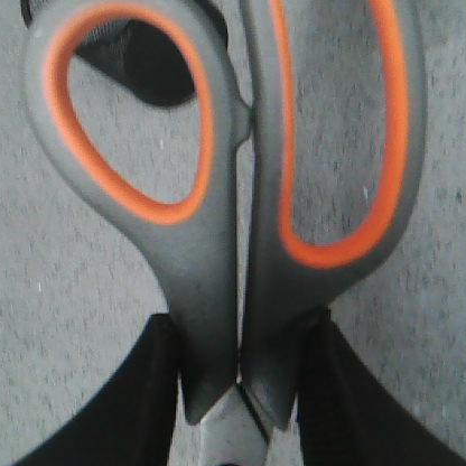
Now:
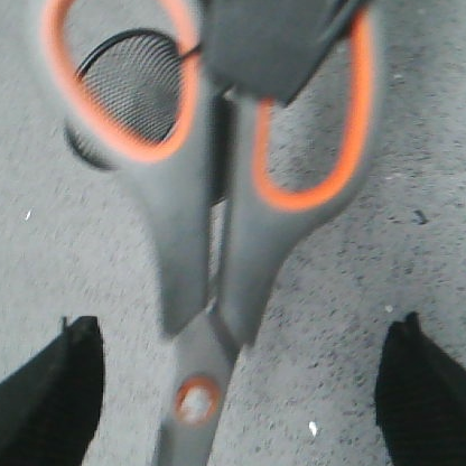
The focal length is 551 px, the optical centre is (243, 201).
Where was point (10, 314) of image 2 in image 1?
out of view
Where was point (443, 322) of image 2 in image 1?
hidden
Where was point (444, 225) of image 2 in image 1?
hidden
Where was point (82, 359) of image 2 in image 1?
on the gripper
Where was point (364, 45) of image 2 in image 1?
moved
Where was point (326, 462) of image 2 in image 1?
hidden
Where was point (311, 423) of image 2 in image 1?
hidden
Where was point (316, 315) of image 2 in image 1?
hidden
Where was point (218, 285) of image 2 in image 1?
moved
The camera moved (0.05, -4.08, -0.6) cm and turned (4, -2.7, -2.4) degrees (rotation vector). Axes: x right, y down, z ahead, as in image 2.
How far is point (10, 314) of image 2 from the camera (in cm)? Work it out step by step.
Same point in image 1: out of view, so can't triangulate
Estimated depth ≈ 43.1 cm
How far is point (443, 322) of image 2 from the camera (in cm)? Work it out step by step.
Same point in image 1: hidden, so can't triangulate
Estimated depth ≈ 30.0 cm
